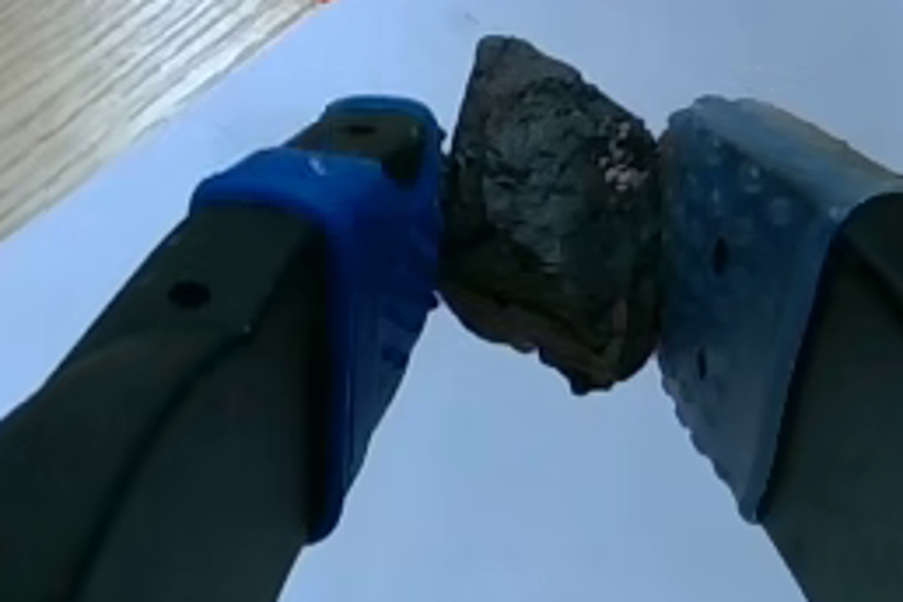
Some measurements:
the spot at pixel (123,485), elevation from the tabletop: 149 millimetres
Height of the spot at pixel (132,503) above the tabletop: 149 millimetres
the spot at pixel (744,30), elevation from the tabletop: 0 millimetres
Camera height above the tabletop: 235 millimetres
